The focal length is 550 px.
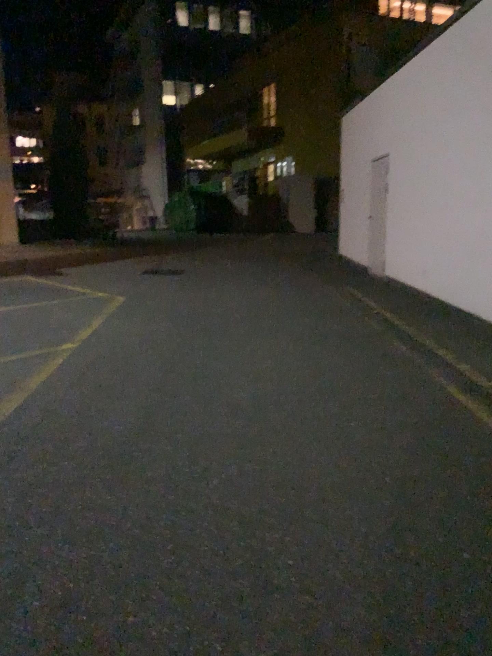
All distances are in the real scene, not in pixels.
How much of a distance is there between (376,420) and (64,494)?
2021 millimetres

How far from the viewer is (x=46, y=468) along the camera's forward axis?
296 cm

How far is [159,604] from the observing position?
1974mm

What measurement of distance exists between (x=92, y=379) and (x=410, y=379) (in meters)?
2.58

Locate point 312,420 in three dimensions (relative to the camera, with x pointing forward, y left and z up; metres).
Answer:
(3.65, -0.45, -0.66)

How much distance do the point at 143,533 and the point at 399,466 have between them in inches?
57.2

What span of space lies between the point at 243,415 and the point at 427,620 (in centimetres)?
198

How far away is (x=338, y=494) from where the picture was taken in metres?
2.73

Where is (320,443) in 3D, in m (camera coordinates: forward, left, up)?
(3.31, -0.46, -0.74)

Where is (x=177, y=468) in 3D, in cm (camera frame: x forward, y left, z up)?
(297, 37, -80)

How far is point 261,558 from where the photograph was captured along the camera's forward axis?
223 centimetres

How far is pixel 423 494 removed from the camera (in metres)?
2.74

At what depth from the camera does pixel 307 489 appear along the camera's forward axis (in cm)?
278

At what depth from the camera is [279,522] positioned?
2482 millimetres

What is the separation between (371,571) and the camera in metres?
2.16

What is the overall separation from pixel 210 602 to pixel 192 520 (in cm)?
53

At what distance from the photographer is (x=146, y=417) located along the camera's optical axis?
3.67 meters

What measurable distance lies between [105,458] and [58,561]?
0.89 m
